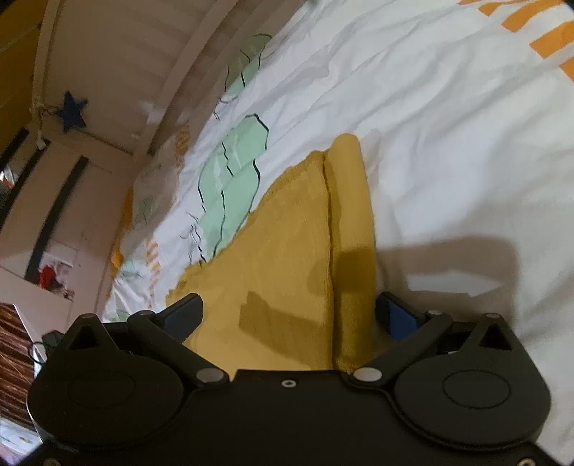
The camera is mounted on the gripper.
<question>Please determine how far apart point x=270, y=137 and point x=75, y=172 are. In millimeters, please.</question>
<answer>1319mm</answer>
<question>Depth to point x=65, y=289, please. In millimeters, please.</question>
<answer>843mm</answer>
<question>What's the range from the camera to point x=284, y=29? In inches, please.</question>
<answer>20in</answer>
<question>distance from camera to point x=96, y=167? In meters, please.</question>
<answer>1.12m</answer>
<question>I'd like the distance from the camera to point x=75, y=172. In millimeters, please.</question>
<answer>1024mm</answer>
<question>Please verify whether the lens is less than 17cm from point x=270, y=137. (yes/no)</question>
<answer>no</answer>
